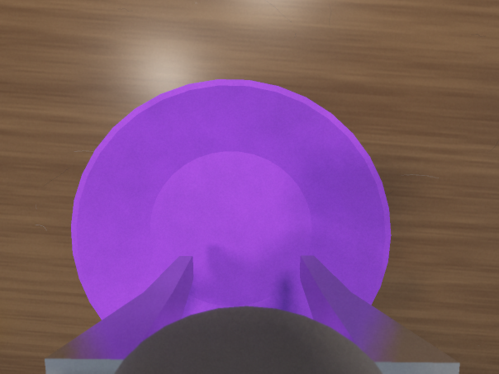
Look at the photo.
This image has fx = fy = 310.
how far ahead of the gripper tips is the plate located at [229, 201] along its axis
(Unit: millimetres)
36 mm.
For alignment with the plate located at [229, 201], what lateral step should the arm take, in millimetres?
10 mm to the left.
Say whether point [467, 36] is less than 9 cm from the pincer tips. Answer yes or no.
No.
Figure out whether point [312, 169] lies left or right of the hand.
Right.
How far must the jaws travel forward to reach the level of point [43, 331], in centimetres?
4.1 cm.
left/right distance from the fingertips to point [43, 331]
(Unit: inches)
5.3 in to the left.
